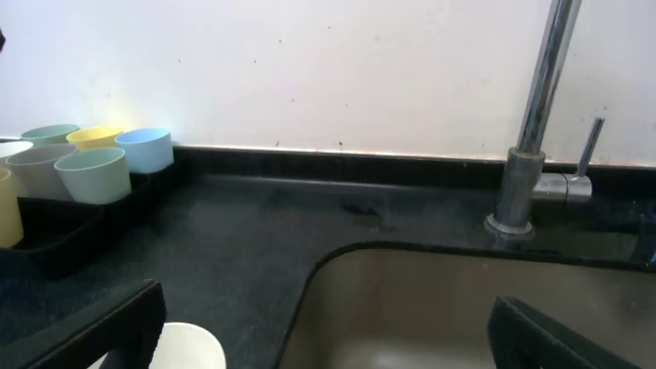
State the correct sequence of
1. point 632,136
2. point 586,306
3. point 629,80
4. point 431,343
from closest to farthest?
point 431,343 < point 586,306 < point 629,80 < point 632,136

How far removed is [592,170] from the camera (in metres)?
0.45

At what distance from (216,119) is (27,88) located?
1.158ft

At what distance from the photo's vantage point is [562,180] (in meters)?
0.37

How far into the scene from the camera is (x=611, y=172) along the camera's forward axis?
0.45 m

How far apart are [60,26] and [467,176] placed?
2.154 ft

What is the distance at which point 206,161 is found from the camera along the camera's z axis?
1.808 feet

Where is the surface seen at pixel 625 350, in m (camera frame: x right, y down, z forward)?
(0.239, 0.129, 0.267)

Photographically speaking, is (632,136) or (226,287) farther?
(632,136)

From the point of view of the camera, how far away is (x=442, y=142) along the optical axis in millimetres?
485

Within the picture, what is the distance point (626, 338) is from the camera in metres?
0.27

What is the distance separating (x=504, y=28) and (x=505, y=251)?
10.58 inches

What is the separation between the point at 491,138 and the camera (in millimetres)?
469

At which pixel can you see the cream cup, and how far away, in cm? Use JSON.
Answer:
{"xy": [192, 346], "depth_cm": 18.4}

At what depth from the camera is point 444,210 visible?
448 millimetres

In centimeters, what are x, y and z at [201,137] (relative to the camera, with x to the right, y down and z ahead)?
(-20.7, -8.3, 55.6)

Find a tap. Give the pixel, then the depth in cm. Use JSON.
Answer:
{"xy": [533, 122], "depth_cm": 35.3}

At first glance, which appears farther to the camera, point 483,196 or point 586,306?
point 483,196

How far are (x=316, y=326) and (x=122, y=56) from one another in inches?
19.68
